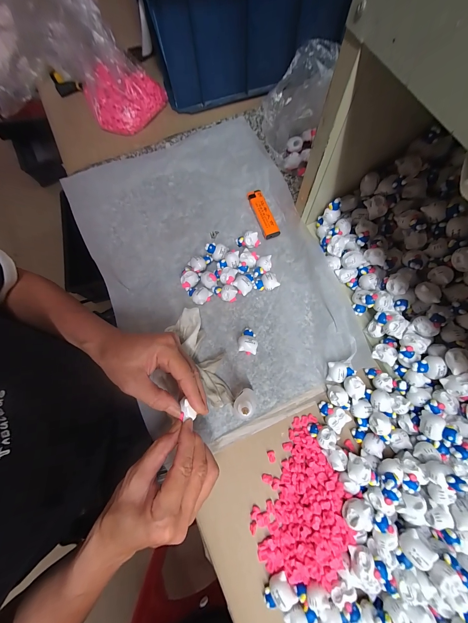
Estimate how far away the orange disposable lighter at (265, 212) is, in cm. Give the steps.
Opposite edges: (253, 190), (273, 237)
Physical size ≈ 7.7 cm
Size in pixels = √((273 − 253)² + (237 − 190)²) = 51 px
Focal length ≈ 240 px
Depth = focal length × physical size / size in pixels = 240 × 7.7 / 51 = 36.2 cm
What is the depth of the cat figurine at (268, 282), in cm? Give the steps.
Opposite edges: (253, 283), (280, 283)
Physical size ≈ 3.7 cm
Size in pixels = 280 − 253 = 27 px
Depth = focal length × physical size / size in pixels = 240 × 3.7 / 27 = 32.9 cm
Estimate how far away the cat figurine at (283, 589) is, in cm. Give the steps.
Opposite edges: (270, 577), (290, 610)
Physical size ≈ 3.9 cm
Size in pixels = √((290 − 270)² + (610 − 577)²) = 39 px
Depth = focal length × physical size / size in pixels = 240 × 3.9 / 39 = 24.0 cm
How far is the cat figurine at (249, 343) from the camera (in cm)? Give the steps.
Opposite edges: (248, 328), (248, 354)
Physical size ≈ 3.5 cm
Size in pixels = 354 − 328 = 26 px
Depth = focal length × physical size / size in pixels = 240 × 3.5 / 26 = 32.3 cm
